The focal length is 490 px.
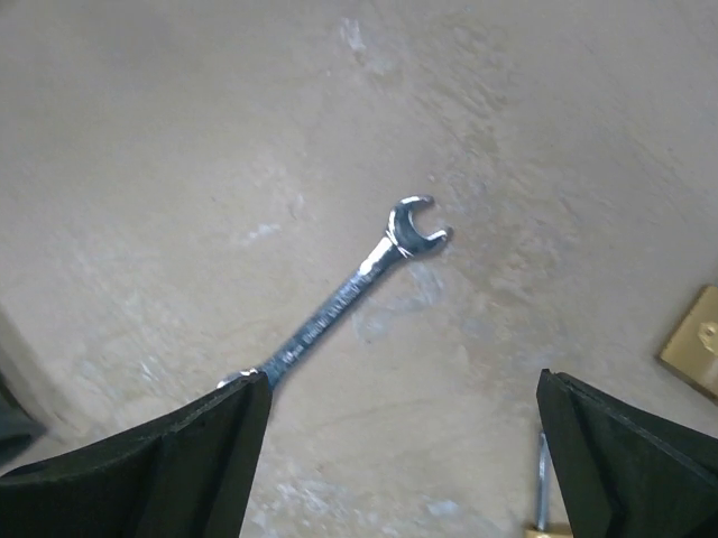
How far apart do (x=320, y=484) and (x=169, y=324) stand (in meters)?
0.13

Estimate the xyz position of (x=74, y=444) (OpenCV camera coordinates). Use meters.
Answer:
(-0.164, 0.102, 0.297)

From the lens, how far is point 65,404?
0.30 m

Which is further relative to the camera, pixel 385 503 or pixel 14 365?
pixel 14 365

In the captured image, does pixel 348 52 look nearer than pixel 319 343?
No

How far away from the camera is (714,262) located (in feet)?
0.84

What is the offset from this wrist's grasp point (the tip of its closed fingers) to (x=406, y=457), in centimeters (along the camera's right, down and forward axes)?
(1.3, 6.8, 12.4)

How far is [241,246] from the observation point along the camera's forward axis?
0.30 meters

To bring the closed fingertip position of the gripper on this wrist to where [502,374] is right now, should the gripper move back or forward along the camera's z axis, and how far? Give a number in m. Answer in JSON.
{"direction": "forward", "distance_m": 0.122}

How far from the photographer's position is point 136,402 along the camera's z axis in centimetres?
29.5

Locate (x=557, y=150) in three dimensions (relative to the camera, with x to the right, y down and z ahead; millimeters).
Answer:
(118, -70, 279)

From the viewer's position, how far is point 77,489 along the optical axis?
0.07m

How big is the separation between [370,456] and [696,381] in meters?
0.18

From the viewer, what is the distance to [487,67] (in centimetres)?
29.1

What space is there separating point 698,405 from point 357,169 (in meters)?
0.24

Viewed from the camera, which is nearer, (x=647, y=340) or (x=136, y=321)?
(x=647, y=340)

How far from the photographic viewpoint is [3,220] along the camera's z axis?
32.2cm

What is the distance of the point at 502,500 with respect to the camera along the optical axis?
10.18 inches

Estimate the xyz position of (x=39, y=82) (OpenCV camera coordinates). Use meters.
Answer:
(-0.201, -0.118, 0.331)

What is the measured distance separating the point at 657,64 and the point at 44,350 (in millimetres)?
407

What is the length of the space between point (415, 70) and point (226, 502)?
0.859 feet

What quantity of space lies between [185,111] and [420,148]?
14.8 cm

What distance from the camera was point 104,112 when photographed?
1.056 ft

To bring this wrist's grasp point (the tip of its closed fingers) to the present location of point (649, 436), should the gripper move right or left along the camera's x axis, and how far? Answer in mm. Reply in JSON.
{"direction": "right", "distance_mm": 39}

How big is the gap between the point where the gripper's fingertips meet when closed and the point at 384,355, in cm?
13.3
